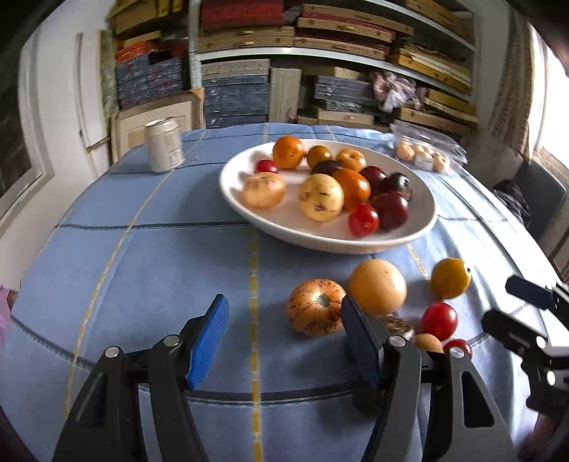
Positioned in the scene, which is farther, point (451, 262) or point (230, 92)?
point (230, 92)

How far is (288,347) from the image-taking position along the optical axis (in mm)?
133

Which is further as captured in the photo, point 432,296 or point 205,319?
point 432,296

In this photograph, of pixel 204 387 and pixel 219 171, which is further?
pixel 219 171

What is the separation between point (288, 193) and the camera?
0.257 m

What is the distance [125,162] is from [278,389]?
0.497 m

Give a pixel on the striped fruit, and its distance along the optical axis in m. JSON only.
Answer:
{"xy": [316, 307], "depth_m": 0.125}

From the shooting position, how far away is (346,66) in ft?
3.242

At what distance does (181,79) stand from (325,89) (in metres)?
0.870

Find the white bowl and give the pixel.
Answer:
(248, 210)

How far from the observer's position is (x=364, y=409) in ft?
0.328

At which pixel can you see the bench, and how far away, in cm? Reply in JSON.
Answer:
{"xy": [142, 256], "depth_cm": 18.5}

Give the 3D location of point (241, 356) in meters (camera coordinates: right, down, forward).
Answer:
(-0.029, 0.075, 0.127)

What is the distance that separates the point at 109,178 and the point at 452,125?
174.0 centimetres

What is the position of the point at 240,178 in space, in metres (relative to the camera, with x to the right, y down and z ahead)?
(-0.054, -0.077, 0.254)

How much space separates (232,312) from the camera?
151 mm

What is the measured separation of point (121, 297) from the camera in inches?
5.87

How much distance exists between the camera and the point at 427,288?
167mm

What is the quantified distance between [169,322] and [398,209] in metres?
0.222

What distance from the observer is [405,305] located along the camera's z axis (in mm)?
155
